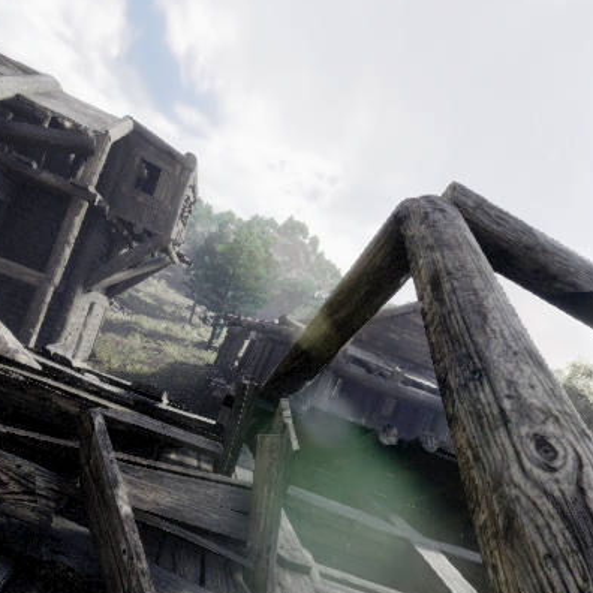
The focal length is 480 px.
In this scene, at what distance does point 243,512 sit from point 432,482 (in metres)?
4.74

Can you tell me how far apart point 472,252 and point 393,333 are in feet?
52.4

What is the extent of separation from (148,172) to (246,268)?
14.6 m

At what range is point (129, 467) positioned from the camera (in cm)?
284

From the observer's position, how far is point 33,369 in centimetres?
418

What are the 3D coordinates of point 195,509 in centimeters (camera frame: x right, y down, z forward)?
(-58, 125, 266)

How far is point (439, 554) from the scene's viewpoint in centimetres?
506

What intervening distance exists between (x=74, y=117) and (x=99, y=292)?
285 inches

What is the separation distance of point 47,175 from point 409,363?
44.1 feet

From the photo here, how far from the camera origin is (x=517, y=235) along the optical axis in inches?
149

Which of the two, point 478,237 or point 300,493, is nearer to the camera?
point 478,237

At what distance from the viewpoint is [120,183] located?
55.4ft

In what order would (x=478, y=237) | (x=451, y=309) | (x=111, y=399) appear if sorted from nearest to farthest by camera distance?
1. (x=451, y=309)
2. (x=478, y=237)
3. (x=111, y=399)

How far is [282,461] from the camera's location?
2.54m

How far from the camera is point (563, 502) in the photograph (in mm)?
1138

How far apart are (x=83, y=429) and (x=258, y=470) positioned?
0.97 meters

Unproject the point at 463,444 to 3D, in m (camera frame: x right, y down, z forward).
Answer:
(0.57, 0.51, 1.56)

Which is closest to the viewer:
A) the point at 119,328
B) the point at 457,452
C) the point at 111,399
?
the point at 457,452

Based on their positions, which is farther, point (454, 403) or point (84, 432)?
point (84, 432)

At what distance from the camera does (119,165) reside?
1673cm

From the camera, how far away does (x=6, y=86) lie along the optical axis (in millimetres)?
13429

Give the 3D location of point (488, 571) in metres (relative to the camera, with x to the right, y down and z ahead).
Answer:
(0.52, 0.74, 1.18)

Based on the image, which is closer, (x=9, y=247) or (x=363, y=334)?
(x=9, y=247)
